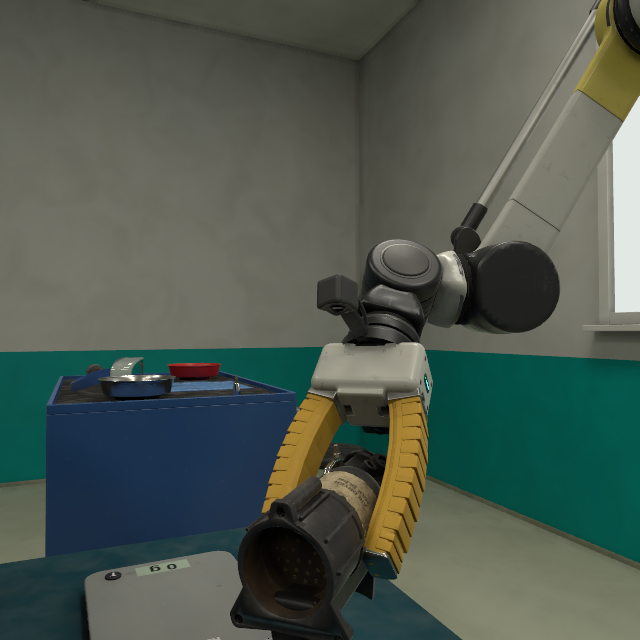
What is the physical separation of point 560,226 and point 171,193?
4.183 meters

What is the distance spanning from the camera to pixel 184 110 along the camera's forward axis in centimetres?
443.8

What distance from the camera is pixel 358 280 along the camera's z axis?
16.532ft

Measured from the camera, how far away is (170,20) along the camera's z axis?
4.407m

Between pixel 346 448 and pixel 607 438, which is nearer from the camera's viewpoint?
pixel 346 448

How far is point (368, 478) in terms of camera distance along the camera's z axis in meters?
0.375

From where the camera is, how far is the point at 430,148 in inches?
158.72

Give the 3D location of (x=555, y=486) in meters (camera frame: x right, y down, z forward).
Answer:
(1.268, 0.896, 2.955)

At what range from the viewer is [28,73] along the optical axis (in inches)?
157.24

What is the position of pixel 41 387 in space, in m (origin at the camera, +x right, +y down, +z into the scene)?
(-2.023, 0.490, 3.987)

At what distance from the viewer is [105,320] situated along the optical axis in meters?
4.169

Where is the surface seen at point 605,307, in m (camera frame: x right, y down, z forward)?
(1.367, -0.060, 2.627)

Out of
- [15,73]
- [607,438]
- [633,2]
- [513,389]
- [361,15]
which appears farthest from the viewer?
[361,15]

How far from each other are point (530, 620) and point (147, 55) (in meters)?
4.486

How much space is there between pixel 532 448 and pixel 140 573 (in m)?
2.883

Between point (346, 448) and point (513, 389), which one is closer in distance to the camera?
point (346, 448)

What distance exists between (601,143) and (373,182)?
4375 millimetres

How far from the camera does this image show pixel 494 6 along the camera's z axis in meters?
3.412

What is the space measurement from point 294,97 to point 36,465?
11.872ft

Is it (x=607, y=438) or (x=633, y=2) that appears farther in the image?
(x=607, y=438)

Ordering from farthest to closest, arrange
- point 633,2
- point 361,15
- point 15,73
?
point 361,15, point 15,73, point 633,2

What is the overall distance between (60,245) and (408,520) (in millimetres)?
4255

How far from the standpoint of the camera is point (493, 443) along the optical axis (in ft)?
11.158
